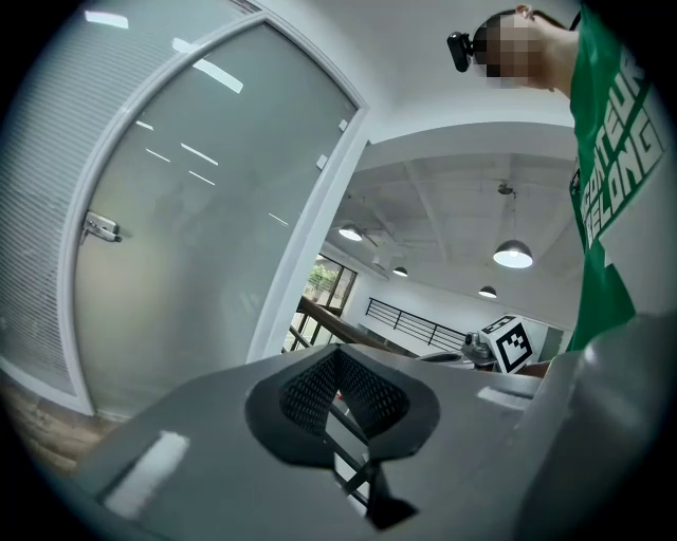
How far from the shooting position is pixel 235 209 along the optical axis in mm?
573

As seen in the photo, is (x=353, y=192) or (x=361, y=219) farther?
(x=361, y=219)

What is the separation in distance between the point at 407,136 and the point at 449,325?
19.821 feet

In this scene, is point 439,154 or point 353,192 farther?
point 353,192

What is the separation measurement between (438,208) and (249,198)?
367.3 cm

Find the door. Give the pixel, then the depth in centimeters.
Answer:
(201,231), 50.2 centimeters

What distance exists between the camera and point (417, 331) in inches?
211.34

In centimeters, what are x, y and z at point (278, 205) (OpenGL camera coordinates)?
(-28.3, 28.9, -69.6)

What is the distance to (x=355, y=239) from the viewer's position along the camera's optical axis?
11.342ft

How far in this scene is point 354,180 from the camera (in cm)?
318.9

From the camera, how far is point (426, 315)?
5.349 metres

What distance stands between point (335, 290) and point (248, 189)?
5647mm

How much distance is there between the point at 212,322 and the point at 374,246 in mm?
4146

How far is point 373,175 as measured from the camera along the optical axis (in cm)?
289.7

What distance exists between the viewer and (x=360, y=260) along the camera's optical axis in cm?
551.6

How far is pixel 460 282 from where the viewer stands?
15.331 ft

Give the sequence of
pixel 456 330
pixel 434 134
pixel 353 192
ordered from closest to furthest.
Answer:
pixel 434 134
pixel 353 192
pixel 456 330

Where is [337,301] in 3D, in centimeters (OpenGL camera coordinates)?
(-4.6, -139.7, -625.4)
